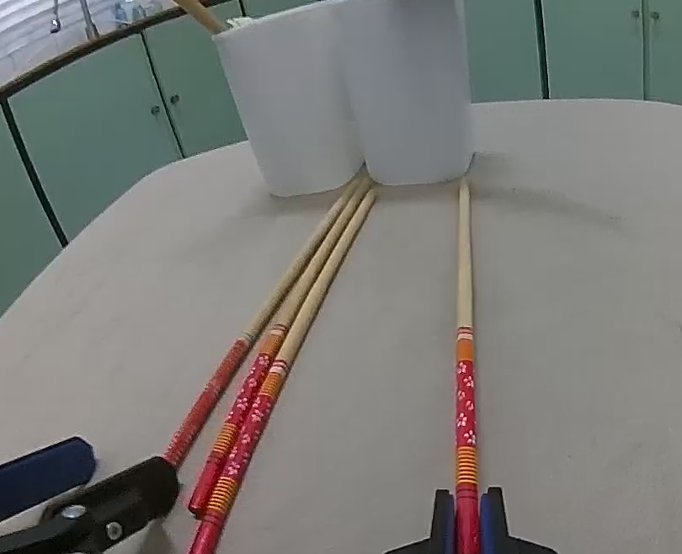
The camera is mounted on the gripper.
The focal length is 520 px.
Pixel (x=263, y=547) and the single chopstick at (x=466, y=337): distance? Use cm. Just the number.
10

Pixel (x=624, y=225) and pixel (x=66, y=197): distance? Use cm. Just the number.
159

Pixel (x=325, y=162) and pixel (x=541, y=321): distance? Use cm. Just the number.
20

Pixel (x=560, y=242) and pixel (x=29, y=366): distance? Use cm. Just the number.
31

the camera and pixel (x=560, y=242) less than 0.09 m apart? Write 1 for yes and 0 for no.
0

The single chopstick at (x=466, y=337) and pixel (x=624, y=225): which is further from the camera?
pixel (x=624, y=225)

